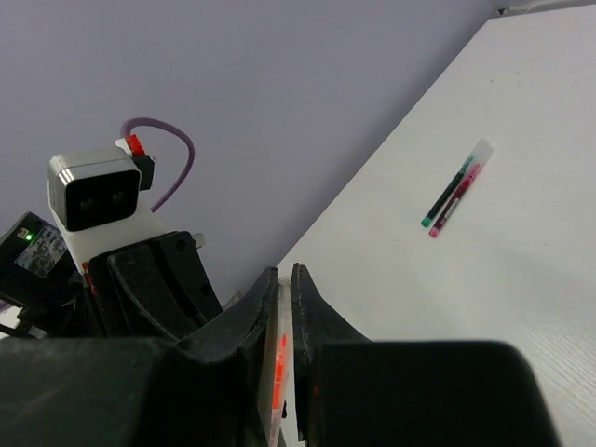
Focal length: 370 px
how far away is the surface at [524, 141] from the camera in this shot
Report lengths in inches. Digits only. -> 17.4
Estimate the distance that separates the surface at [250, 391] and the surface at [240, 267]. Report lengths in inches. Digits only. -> 27.4
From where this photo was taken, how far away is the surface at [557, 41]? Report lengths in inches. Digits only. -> 19.5
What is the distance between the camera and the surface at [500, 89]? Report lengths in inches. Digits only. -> 20.7
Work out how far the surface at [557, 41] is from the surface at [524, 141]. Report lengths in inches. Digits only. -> 7.0
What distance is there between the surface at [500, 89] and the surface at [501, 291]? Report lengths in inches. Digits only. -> 12.7
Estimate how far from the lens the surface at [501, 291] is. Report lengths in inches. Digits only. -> 14.1
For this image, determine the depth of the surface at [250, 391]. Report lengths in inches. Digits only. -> 2.2
